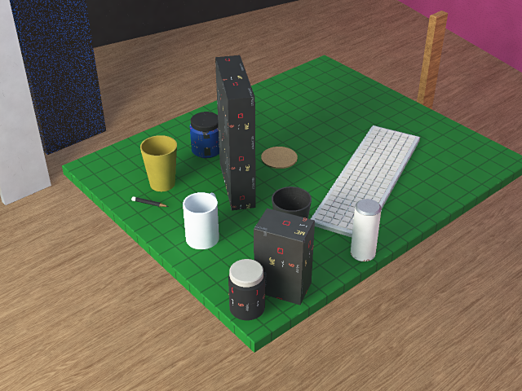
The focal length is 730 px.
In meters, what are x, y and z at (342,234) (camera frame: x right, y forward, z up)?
(0.180, 1.606, -0.085)

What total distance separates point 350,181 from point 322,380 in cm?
84.4

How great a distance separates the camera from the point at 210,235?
5.108 feet

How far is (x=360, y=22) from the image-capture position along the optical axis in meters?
4.360

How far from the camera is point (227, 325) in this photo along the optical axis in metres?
1.433

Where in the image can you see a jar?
(246, 289)

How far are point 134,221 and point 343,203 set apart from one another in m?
0.477

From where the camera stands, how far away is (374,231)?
1.491 m

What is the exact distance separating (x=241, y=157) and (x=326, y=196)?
0.775 ft

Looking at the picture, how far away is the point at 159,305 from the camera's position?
2.561 m

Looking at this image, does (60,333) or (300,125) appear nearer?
(300,125)

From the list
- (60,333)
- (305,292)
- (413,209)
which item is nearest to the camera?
(305,292)

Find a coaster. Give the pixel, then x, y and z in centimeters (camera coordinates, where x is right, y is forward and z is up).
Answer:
(279, 157), at (4.6, 183.4, 9.5)

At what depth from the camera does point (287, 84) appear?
2.132 m

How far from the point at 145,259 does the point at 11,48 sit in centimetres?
91.9

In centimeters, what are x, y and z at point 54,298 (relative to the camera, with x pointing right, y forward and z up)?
(-73.2, 258.9, -36.5)

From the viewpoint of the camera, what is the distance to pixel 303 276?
1.412 metres

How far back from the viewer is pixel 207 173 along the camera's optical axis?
5.874 feet

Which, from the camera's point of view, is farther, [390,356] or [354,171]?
[390,356]
